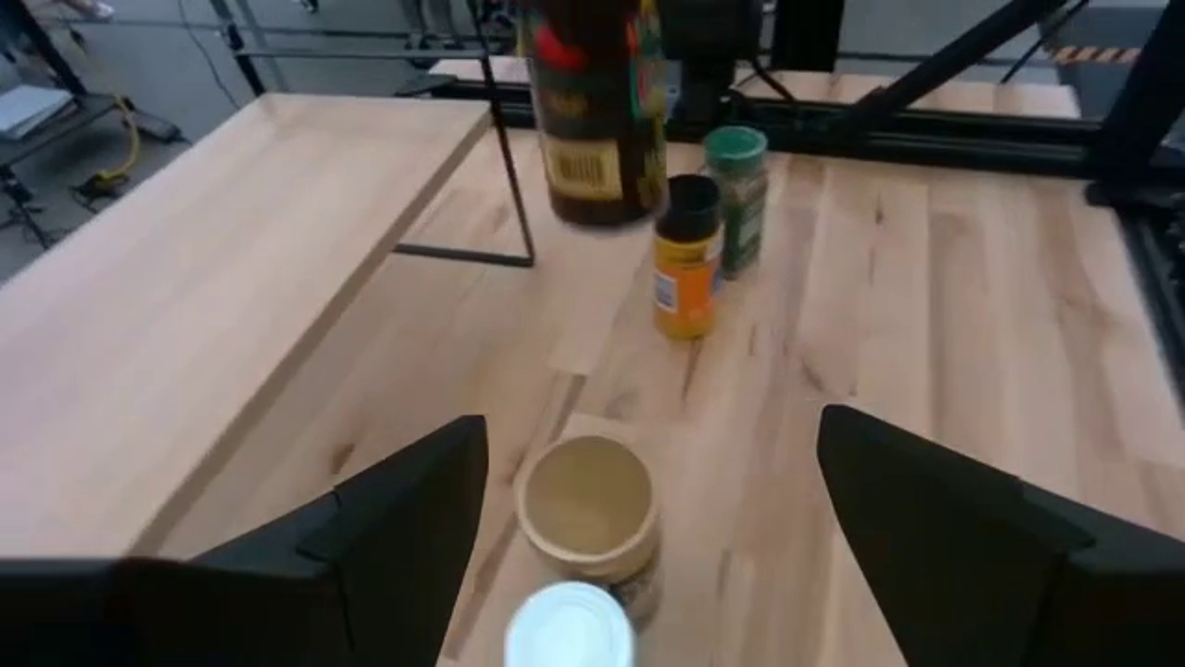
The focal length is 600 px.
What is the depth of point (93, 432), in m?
0.242
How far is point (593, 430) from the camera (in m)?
0.396
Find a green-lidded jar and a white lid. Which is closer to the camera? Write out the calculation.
Green-lidded jar: pixel (734, 145), depth ≈ 42.0 cm
White lid: pixel (569, 630), depth ≈ 21.0 cm
Compare the depths: 21.0 < 42.0
Answer: white lid
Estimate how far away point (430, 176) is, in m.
0.350
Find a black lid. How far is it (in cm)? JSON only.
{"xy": [689, 223], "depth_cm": 37.0}
